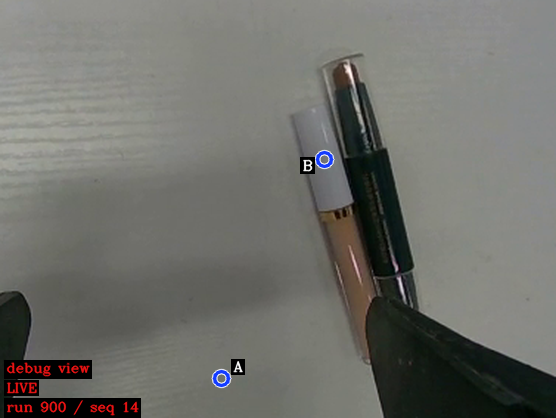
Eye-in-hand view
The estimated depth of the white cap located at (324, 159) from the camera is 22.4 centimetres.
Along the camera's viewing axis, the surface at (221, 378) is 21.8 centimetres out.
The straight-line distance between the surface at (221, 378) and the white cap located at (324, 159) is 9.2 centimetres.
